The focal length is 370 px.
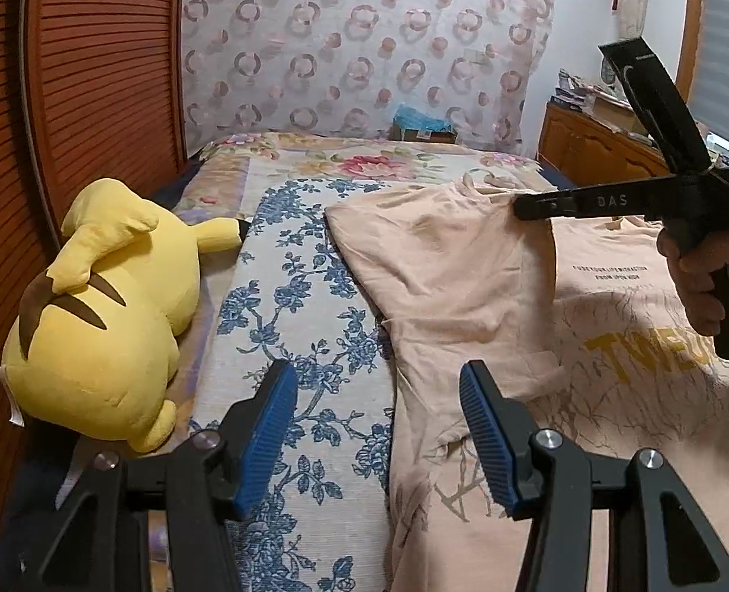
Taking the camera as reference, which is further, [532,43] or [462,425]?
[532,43]

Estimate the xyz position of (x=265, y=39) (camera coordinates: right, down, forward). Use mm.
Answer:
(-559, -1380, 1572)

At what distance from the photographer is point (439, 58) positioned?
1746 millimetres

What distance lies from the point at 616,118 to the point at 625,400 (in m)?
1.95

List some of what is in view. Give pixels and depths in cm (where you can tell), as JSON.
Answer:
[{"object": "bed", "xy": [289, 248], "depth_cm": 28.8}, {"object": "louvred wardrobe doors", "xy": [58, 58]}]

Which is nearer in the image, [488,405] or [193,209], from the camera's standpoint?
[488,405]

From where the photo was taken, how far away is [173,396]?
1.427 feet

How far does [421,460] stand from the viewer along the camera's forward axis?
0.509 ft

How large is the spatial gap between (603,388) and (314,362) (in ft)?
0.58

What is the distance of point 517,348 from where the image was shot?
21.5 centimetres

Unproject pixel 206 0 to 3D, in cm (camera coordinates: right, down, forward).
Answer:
(-89.2, -157.7, 134.8)

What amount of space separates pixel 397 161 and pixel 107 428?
1.22m

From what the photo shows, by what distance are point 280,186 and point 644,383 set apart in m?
0.39

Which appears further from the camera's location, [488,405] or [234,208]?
[234,208]

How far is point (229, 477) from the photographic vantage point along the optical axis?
70mm

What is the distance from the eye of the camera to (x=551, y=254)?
238 millimetres

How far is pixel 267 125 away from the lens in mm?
1896

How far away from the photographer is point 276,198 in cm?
35.7
